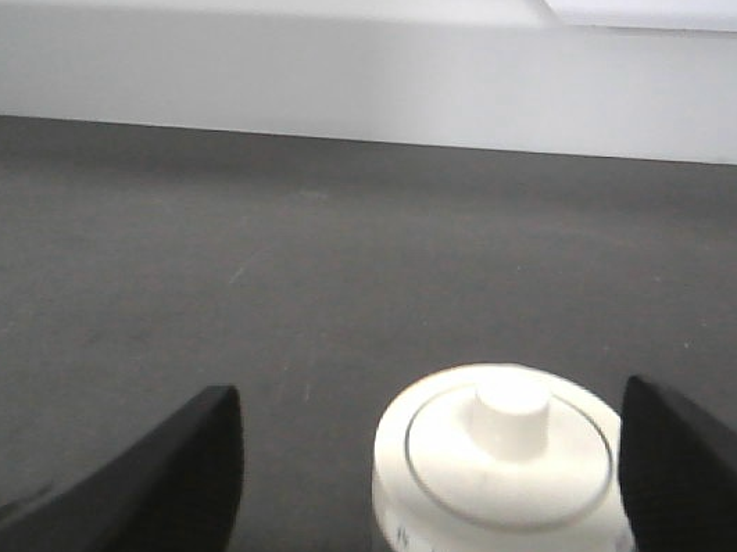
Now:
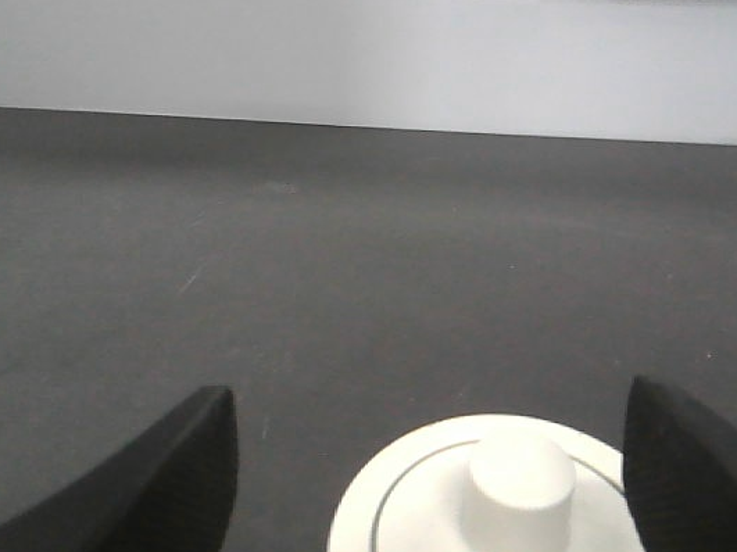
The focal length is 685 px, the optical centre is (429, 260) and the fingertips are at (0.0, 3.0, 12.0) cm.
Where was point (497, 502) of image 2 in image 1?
[494, 410]
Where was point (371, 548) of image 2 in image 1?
[404, 447]
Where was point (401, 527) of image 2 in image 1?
[426, 434]
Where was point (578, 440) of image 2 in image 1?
[560, 384]
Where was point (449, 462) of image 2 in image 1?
[461, 395]
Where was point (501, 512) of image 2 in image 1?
[497, 418]
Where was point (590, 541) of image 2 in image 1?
[562, 447]
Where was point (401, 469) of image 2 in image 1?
[427, 397]
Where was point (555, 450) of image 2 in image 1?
[541, 382]
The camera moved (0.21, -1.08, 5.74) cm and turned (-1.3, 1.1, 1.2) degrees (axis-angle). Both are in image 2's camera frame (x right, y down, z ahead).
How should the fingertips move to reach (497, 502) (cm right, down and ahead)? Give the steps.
Same point in image 1: (494, 410)
Lens distortion: small
Without the rotation = (494, 410) rotated by (1.3, -1.1, -1.2) degrees = (483, 392)
Shift in y = 392 − 502 = -110 px
Pixels from centre = 392 − 260 = 132 px
Depth = (focal length × move down − pixels from centre × move ahead) ÷ shift = (685 × (-1.08) − 132 × 5.74) ÷ (-110) = (-739.8 − 757.68) ÷ (-110) = -1497.48 ÷ (-110) = 13.6 cm
Right of the camera = (x − centre x) × depth ÷ focal length = (497 − 429) × 13.6 ÷ 685 = 1.4 cm
Down from the camera = (y − centre y) × depth ÷ focal length = (502 − 260) × 13.6 ÷ 685 = 4.8 cm
From the fingertips = (right, down, depth) − fingertips = (1.4, 4.8, 13.6) − (0.0, 3.0, 12.0) = (1.4, 1.8, 1.6) cm
Is that point where the fingertips would close? no
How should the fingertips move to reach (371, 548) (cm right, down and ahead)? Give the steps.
Same point in image 1: (404, 447)
Lens distortion: small
Without the rotation = (404, 447) rotated by (1.3, -1.1, -1.2) degrees = (395, 431)
Shift in y = 431 − 548 = -117 px
Pixels from centre = 431 − 260 = 171 px
Depth = (focal length × move down − pixels from centre × move ahead) ÷ shift = (685 × (-1.08) − 171 × 5.74) ÷ (-117) = (-739.8 − 981.54) ÷ (-117) = -1721.34 ÷ (-117) = 14.7 cm
Right of the camera = (x − centre x) × depth ÷ focal length = (371 − 429) × 14.7 ÷ 685 = -1.2 cm
Down from the camera = (y − centre y) × depth ÷ focal length = (548 − 260) × 14.7 ÷ 685 = 6.2 cm
From the fingertips = (right, down, depth) − fingertips = (-1.2, 6.2, 14.7) − (0.0, 3.0, 12.0) = (-1.2, 3.2, 2.7) cm
Is that point where the fingertips would close? no
